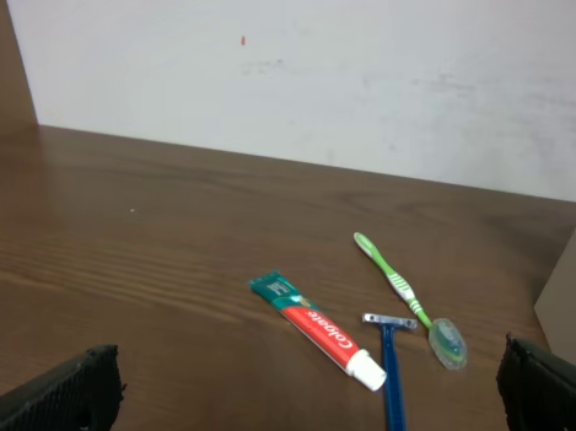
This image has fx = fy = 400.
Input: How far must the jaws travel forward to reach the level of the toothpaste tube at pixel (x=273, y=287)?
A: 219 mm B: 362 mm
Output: A: 219 mm
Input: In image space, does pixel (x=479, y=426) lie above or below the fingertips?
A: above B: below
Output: B: below
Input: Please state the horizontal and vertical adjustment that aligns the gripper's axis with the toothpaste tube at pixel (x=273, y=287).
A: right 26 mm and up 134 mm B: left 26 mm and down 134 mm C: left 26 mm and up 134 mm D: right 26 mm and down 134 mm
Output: B: left 26 mm and down 134 mm
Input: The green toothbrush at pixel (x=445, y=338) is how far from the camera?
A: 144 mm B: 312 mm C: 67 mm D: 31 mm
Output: B: 312 mm
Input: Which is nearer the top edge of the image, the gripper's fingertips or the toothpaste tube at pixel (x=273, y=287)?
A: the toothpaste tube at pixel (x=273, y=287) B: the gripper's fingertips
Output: A: the toothpaste tube at pixel (x=273, y=287)
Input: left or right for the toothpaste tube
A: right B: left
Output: B: left
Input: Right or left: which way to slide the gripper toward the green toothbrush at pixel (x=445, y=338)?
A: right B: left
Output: A: right
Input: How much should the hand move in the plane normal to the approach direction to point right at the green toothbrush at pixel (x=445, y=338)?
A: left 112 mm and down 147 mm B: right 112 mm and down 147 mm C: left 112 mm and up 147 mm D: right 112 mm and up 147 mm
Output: B: right 112 mm and down 147 mm
